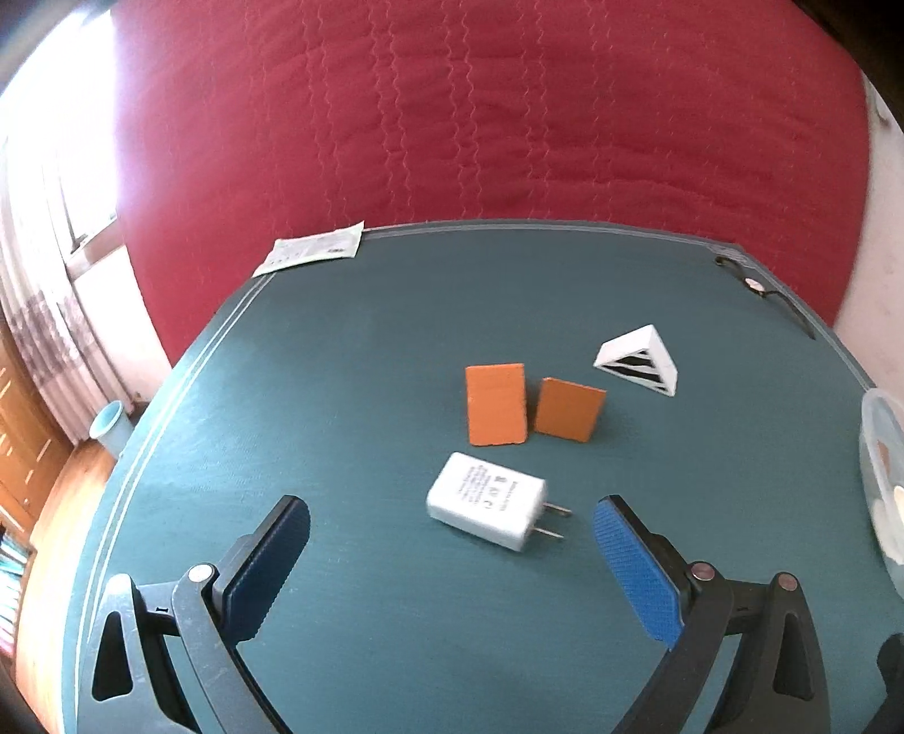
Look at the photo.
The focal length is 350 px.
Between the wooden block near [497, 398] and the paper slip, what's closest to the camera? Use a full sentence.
Of the wooden block near [497, 398] and the paper slip, the lower depth value goes to the wooden block.

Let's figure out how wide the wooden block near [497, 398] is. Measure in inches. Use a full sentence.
The physical width of the wooden block near [497, 398] comes out to 1.2 inches.

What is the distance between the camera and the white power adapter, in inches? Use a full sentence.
The distance from the camera to the white power adapter comes out to 5.2 inches.

